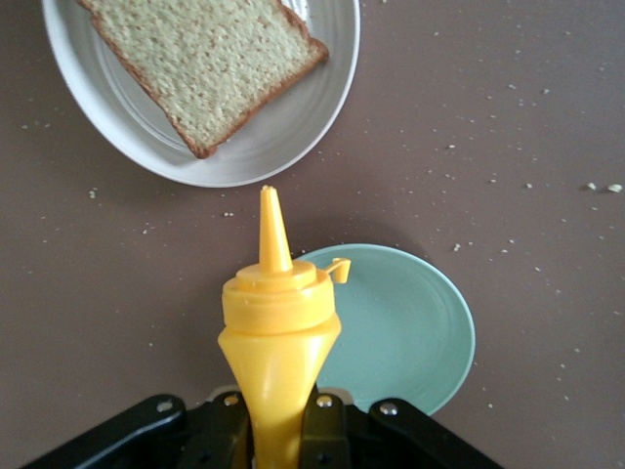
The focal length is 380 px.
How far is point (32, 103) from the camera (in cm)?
28.2
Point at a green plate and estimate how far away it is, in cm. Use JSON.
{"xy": [404, 346], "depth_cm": 34.3}
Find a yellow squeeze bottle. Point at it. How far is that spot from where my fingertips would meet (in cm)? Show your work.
Where the fingertips would meet: at (290, 373), depth ≈ 16.4 cm
Yellow squeeze bottle: at (278, 336), depth ≈ 11.1 cm
Ahead = object depth - fingertip depth = 11.1 - 16.4 = -5.3 cm
Right of the fingertips ≈ 0.0 cm
Down from the fingertips ≈ -3.0 cm
Straight-line distance = √(ahead² + right² + down²) = √((-5.3)² + 0.0² + (-3.0)²) = 6.1 cm
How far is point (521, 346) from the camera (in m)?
0.34
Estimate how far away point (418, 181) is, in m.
0.29
